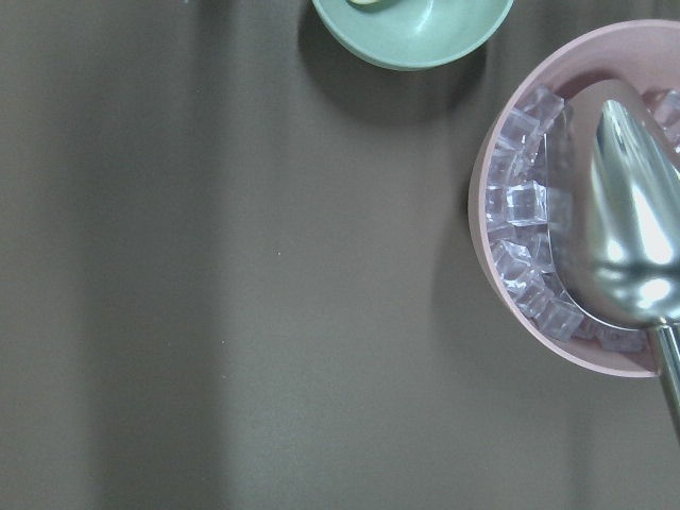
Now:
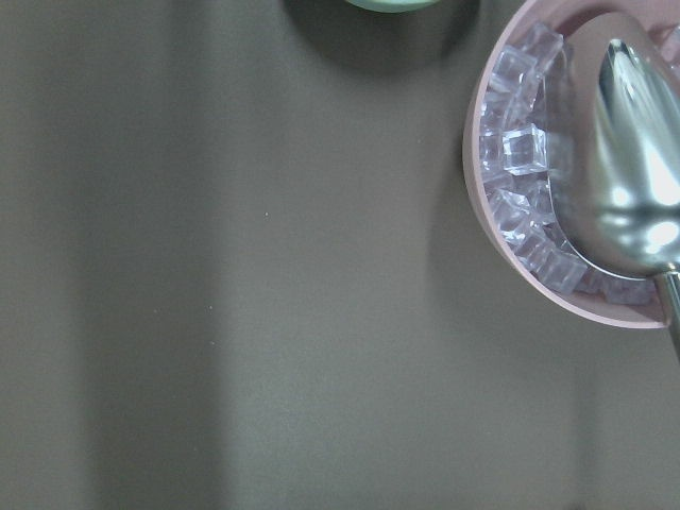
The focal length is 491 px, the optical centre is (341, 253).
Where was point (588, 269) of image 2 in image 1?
[584, 318]
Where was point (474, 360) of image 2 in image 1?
[473, 398]
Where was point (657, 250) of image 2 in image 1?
[649, 305]
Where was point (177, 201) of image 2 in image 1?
[193, 239]
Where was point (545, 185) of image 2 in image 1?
[545, 237]
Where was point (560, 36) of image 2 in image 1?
[561, 99]
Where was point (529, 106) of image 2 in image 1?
[531, 161]
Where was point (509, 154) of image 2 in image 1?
[512, 207]
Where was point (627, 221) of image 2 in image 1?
[621, 277]
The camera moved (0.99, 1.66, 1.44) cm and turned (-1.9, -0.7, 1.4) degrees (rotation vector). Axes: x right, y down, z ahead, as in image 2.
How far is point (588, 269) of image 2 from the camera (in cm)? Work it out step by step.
Same point in image 1: (584, 318)
Lens distortion: small
Corrected for the turn = (584, 318) rotated by (1.9, 0.7, -1.4) degrees = (592, 296)
Shift in y = 296 - 269 = 27 px
Pixels from centre = 296 - 253 = 43 px
Depth = (focal length × move down - pixels from centre × move ahead) / shift = (491 × 1.66 - 43 × 1.44) / 27 = (815.06 - 61.92) / 27 = 753.14 / 27 = 27.9 cm
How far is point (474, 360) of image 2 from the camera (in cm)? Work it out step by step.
Same point in image 1: (473, 398)
Lens distortion: small
Corrected for the turn = (473, 398) rotated by (1.9, 0.7, -1.4) degrees = (482, 378)
Shift in y = 378 - 360 = 18 px
Pixels from centre = 378 - 253 = 125 px
Depth = (focal length × move down - pixels from centre × move ahead) / shift = (491 × 1.66 - 125 × 1.44) / 18 = (815.06 - 180) / 18 = 635.06 / 18 = 35.3 cm
